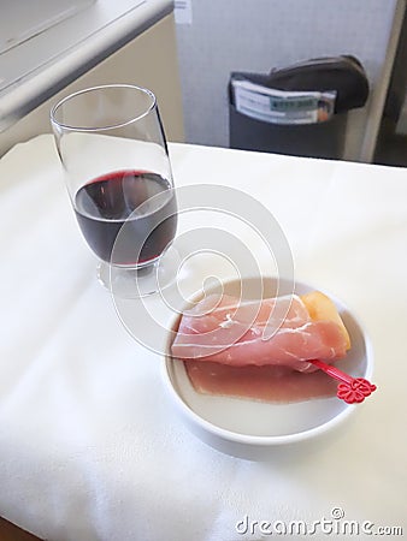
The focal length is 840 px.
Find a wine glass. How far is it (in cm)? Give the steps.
Pixel: (121, 183)
Edge pixels: (96, 87), (145, 293)
Size in the image = sqrt((145 - 96)^2 + (293 - 87)^2) = 212 px
True size: about 13.9 cm
Distance from the camera = focal length * true size / size in the image = 840 * 13.9 / 212 = 55.1 cm
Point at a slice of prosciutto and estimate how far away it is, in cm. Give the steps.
Pixel: (263, 332)
Edge pixels: (176, 334), (346, 331)
Size in the image = sqrt((346 - 176)^2 + (334 - 331)^2) = 170 px
True size: about 9.4 cm
Distance from the camera = focal length * true size / size in the image = 840 * 9.4 / 170 = 46.4 cm
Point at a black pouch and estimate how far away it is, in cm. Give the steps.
Pixel: (318, 79)
Edge pixels: (231, 75), (367, 82)
Size in the image = sqrt((367 - 231)^2 + (82 - 75)^2) = 136 px
True size: about 19.8 cm
Distance from the camera = focal length * true size / size in the image = 840 * 19.8 / 136 = 122.3 cm
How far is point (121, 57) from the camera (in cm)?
89.8
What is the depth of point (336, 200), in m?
0.631
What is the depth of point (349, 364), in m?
0.458
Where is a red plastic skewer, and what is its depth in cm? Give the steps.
Pixel: (347, 384)
Edge pixels: (308, 361), (367, 396)
Size in the image = sqrt((367 - 308)^2 + (396 - 361)^2) = 69 px
True size: about 3.5 cm
Distance from the camera = focal length * true size / size in the image = 840 * 3.5 / 69 = 42.6 cm
